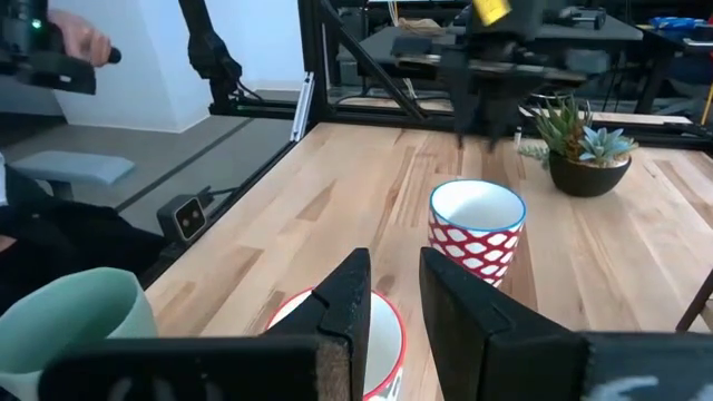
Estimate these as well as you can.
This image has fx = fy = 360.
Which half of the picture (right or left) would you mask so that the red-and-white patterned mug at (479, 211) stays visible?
Left.
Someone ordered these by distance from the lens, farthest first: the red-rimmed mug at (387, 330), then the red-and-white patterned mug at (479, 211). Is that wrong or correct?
Wrong.
